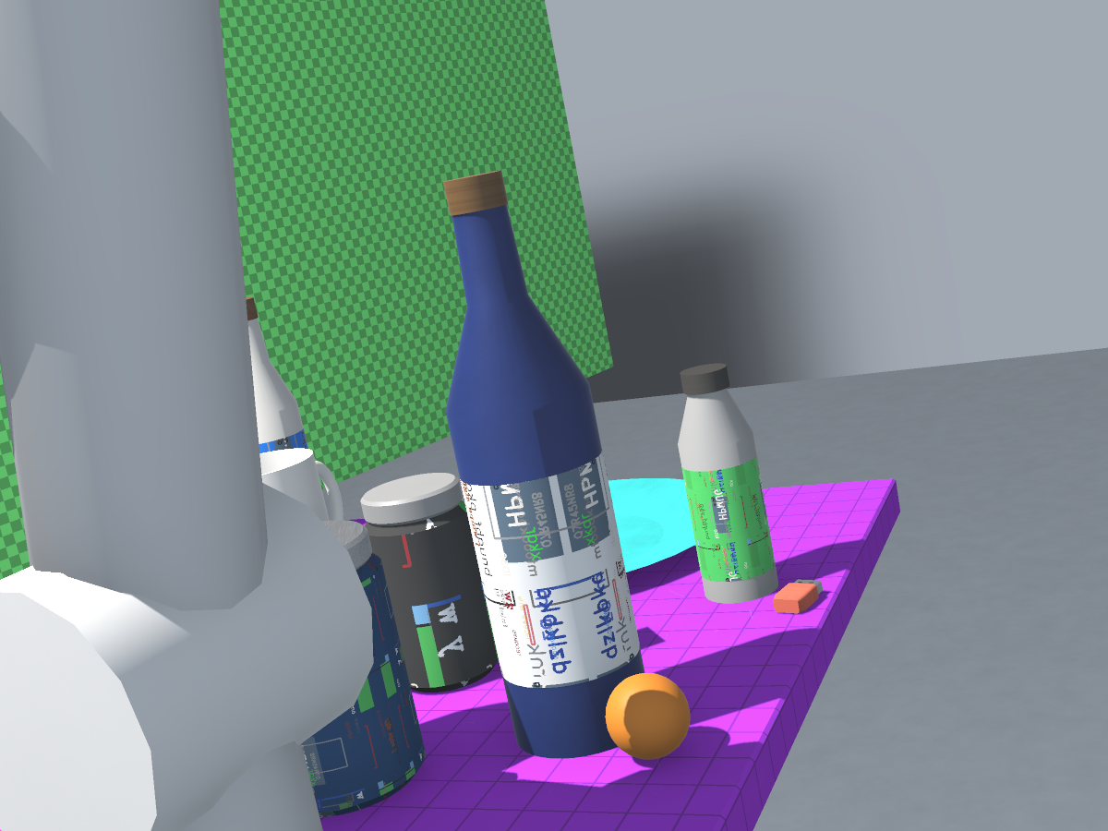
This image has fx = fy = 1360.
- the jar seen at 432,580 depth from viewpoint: 81 cm
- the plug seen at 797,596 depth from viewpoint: 84 cm
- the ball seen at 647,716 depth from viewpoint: 67 cm
